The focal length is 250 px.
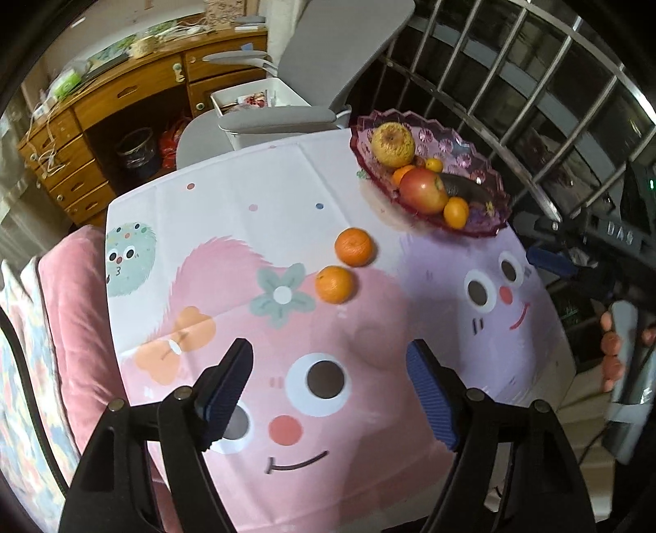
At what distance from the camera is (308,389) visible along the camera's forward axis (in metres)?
0.25

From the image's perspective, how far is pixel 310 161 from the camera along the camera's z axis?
0.38 meters

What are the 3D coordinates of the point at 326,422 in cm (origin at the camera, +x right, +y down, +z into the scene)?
(0.0, 15.2, 23.6)

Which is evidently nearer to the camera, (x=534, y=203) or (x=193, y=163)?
(x=534, y=203)

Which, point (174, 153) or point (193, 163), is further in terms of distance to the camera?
point (174, 153)

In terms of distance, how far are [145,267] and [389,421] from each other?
1.162 feet

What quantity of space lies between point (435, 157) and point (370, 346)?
0.37 metres

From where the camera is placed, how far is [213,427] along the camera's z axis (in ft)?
0.22

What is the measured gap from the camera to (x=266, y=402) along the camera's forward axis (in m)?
0.24

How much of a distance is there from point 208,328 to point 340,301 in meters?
0.15

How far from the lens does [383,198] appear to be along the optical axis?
14.48 inches

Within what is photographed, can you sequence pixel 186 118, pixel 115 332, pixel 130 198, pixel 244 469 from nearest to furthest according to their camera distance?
pixel 244 469
pixel 115 332
pixel 130 198
pixel 186 118

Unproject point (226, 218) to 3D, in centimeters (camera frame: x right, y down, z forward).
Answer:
(-13.5, -8.1, 31.5)

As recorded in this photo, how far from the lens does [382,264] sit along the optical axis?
32.0 centimetres

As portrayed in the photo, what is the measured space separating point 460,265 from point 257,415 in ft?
1.10

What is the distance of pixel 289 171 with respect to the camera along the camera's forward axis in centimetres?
36.3

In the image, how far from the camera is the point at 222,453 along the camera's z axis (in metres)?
0.20

